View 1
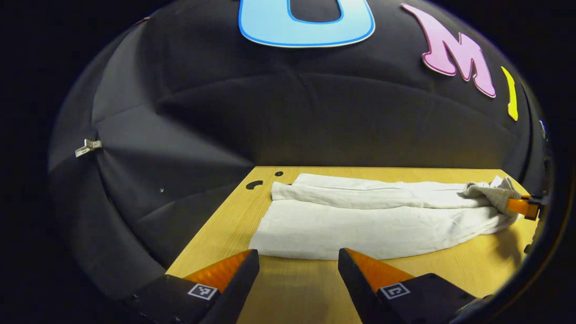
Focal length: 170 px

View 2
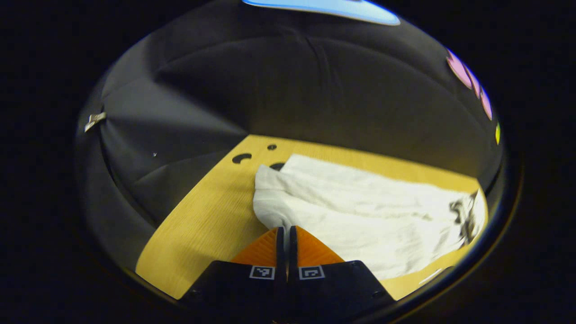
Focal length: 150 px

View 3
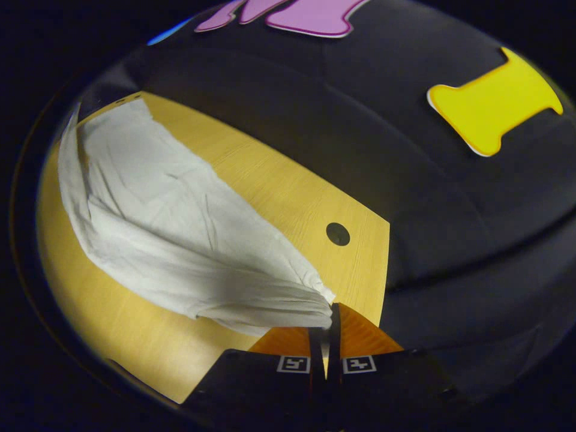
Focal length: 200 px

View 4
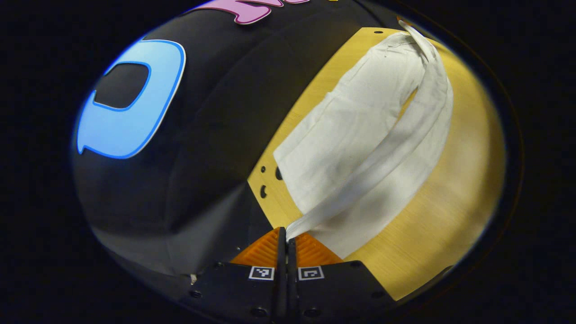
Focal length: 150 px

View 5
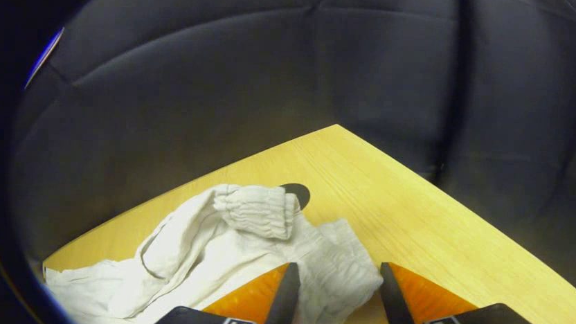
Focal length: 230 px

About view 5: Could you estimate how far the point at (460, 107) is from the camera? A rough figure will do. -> 292 millimeters
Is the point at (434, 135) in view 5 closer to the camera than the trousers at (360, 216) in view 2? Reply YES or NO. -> NO
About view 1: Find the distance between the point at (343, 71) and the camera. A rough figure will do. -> 280 millimeters
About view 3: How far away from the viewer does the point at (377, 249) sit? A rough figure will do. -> 481 millimeters
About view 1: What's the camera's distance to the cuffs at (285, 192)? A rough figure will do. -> 334 millimeters
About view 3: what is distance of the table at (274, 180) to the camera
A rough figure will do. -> 462 millimeters
